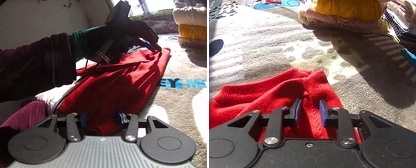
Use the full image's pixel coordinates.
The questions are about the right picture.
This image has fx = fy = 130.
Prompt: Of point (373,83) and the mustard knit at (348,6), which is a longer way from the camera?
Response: mustard knit at (348,6)

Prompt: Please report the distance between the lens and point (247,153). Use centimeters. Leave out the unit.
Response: 5.0

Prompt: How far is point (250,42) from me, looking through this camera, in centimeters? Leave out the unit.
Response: 25.1

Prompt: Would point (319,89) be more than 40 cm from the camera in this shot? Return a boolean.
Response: false

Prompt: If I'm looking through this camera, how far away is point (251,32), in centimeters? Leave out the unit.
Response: 27.7

